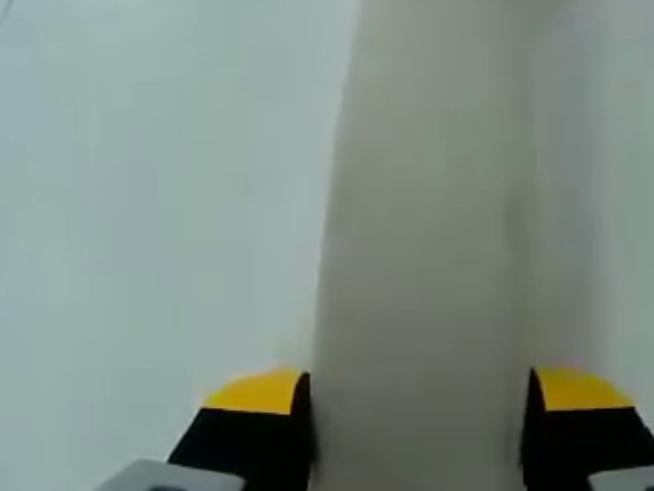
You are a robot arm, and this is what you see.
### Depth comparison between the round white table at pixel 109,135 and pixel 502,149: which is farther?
The round white table at pixel 109,135, by depth.

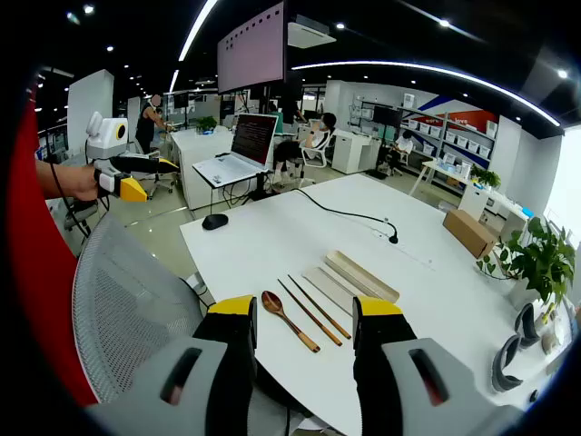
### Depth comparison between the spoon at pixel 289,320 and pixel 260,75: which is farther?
Pixel 260,75, by depth.

